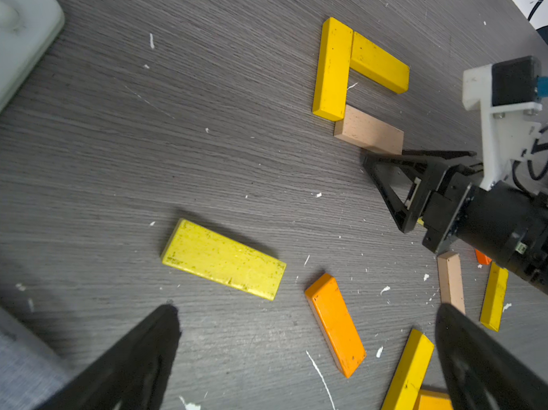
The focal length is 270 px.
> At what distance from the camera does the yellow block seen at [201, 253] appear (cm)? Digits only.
18.2
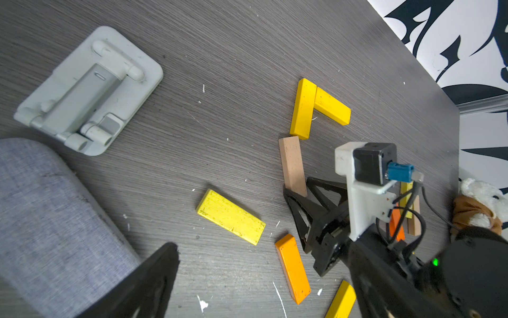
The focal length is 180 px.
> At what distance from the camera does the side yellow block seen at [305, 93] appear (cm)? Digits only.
28.5
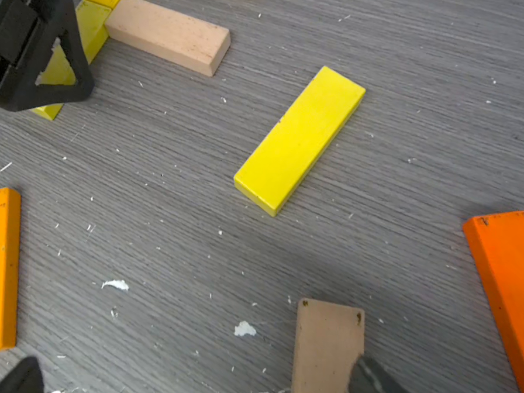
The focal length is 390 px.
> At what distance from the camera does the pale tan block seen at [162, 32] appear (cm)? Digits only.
27.6
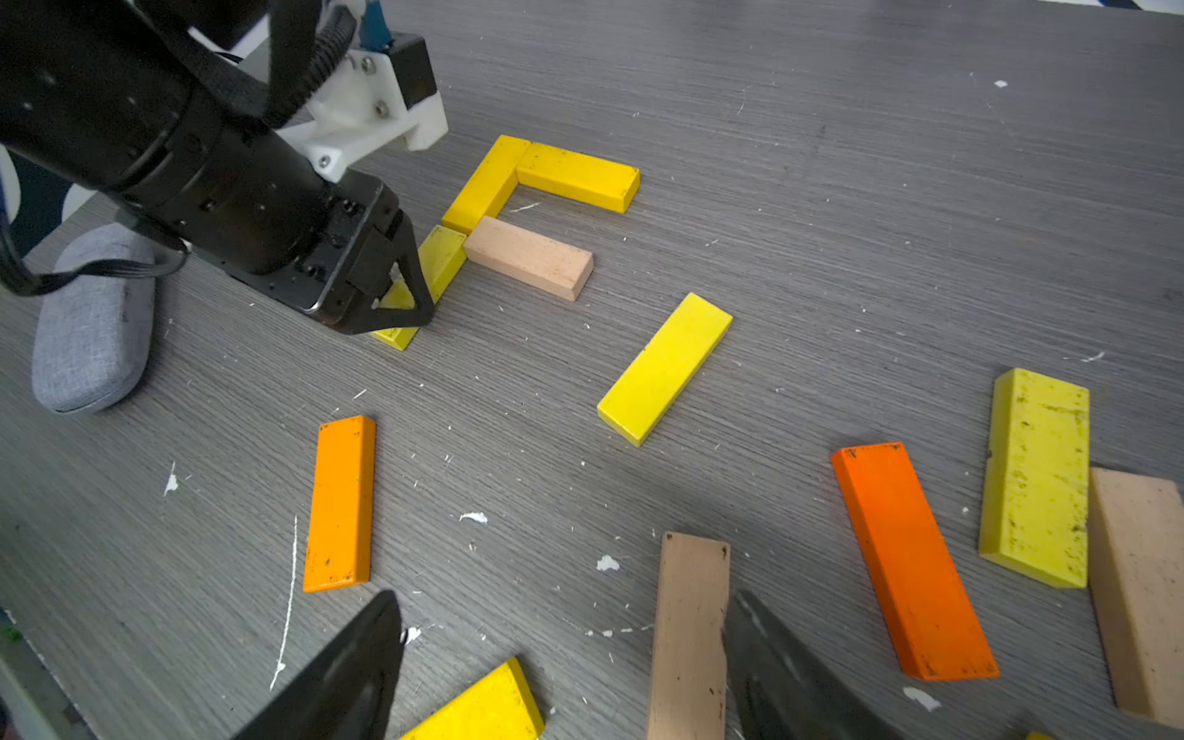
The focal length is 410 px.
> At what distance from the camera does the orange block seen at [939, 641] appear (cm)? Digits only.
16.5
